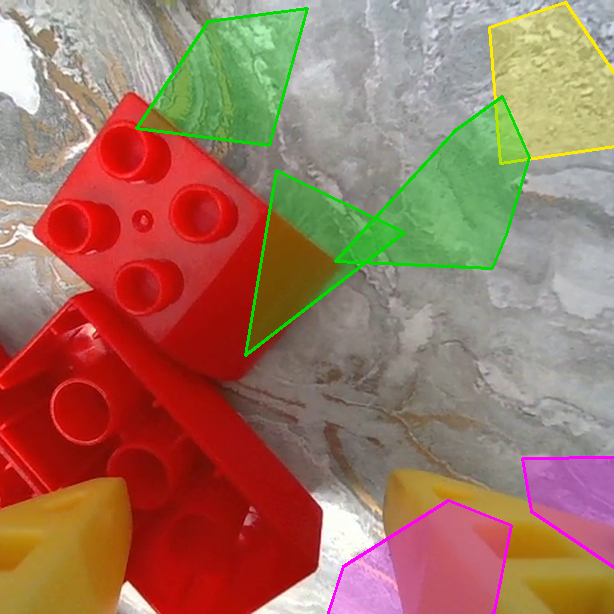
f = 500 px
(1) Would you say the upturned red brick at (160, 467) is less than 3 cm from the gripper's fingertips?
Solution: Yep
